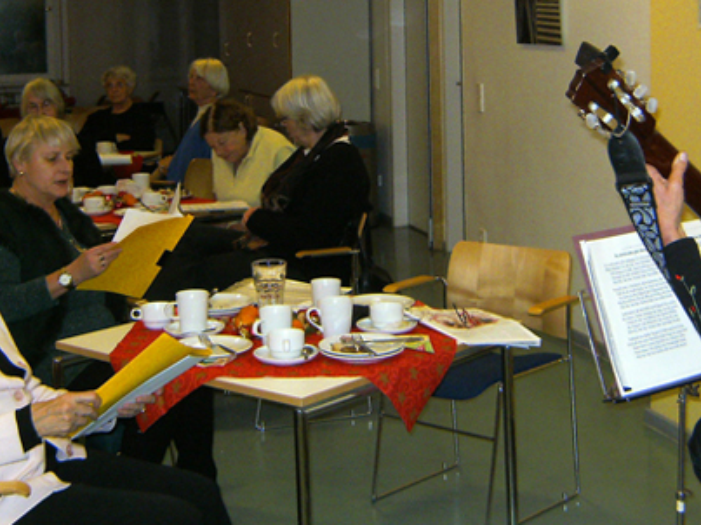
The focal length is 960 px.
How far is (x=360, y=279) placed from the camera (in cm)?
411

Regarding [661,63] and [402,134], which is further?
[402,134]

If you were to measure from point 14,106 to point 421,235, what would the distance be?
5.00 m

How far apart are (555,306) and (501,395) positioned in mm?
324

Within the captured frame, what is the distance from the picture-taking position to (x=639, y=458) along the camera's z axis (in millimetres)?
3424

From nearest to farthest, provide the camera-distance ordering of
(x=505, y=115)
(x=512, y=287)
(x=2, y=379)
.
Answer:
(x=2, y=379)
(x=512, y=287)
(x=505, y=115)

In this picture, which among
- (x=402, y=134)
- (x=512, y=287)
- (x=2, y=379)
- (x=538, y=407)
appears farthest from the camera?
(x=402, y=134)

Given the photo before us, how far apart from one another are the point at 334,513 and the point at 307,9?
5836 mm

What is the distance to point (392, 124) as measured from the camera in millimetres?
8111

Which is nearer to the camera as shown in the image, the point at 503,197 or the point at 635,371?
the point at 635,371

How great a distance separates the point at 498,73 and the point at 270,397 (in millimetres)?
4100

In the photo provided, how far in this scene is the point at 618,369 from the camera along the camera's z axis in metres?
2.03

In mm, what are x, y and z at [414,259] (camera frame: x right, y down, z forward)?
(473, -19, 7059)

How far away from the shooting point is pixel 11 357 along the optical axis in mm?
2152

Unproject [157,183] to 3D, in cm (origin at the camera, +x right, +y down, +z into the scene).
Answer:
(-109, -45, 555)

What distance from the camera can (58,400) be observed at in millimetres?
1919

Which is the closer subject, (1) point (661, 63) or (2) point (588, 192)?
(1) point (661, 63)

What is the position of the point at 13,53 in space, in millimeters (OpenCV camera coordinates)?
(-3756, -2339, 11006)

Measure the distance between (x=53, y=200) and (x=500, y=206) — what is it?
10.7 feet

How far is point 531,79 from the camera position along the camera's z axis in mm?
5188

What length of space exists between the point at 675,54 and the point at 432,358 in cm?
184

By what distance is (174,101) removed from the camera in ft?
38.6

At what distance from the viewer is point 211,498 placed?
220cm
